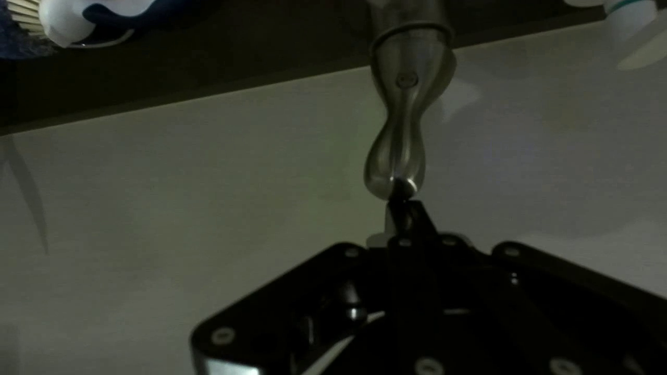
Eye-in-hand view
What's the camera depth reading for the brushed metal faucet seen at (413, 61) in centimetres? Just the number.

20.3

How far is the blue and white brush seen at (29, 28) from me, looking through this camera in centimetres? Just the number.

30.8

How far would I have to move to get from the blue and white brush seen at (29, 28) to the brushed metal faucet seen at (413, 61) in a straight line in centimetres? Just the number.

31.3

